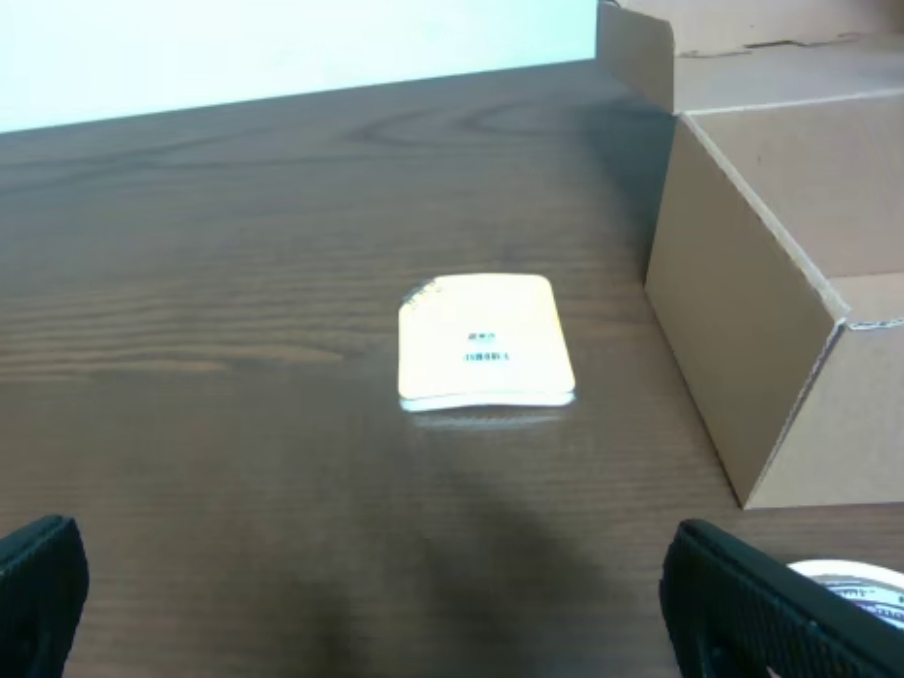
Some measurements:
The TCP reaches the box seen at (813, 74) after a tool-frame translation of 216 mm right, 51 mm up and 256 mm forward.
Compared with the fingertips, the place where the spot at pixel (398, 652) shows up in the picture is lower.
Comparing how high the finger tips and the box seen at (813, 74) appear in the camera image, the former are lower.
